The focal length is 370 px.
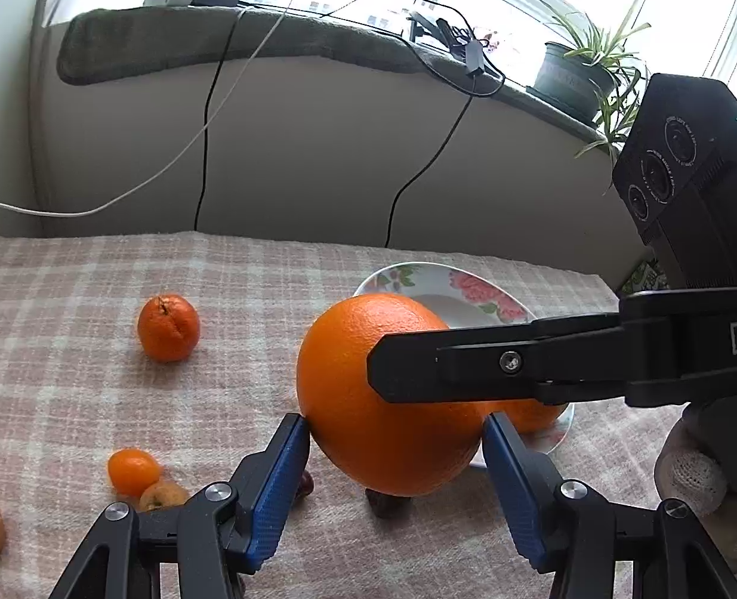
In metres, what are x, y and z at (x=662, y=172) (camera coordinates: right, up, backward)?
(0.110, 0.052, -0.100)

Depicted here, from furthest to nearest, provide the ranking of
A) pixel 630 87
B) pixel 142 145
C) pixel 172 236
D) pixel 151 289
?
1. pixel 630 87
2. pixel 142 145
3. pixel 172 236
4. pixel 151 289

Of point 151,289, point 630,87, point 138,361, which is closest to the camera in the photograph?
point 138,361

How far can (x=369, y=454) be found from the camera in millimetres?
103

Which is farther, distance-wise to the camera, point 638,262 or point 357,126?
point 638,262

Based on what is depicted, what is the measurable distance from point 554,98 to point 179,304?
0.601 metres

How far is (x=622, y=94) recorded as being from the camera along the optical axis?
376 mm

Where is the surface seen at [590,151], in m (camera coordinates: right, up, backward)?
(0.353, 0.250, -0.483)

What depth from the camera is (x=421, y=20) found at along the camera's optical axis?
0.572 meters

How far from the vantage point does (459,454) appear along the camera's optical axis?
0.351 feet

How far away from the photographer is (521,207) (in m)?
0.531

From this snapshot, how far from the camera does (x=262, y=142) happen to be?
0.370 metres

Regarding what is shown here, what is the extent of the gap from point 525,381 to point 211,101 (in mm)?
392

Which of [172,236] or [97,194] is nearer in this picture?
[172,236]

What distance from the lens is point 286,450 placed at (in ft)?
0.311

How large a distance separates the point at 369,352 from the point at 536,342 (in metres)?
0.052

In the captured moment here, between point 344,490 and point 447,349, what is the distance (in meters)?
0.136

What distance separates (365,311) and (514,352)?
56 mm

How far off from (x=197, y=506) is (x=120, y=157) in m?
0.419

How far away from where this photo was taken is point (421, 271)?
0.296m

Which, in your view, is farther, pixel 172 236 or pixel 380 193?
pixel 380 193

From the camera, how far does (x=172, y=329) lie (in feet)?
0.632

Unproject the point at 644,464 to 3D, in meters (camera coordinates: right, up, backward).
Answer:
(0.249, -0.147, -0.238)
